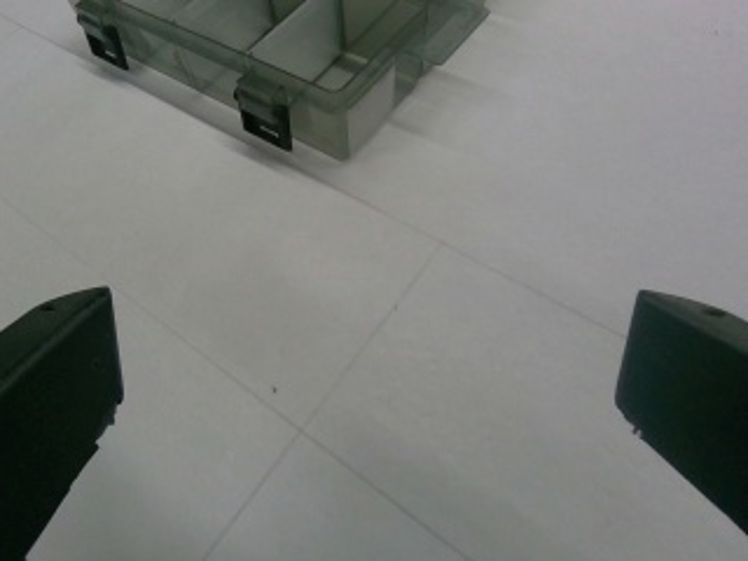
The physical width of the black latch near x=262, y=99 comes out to 0.03 m.
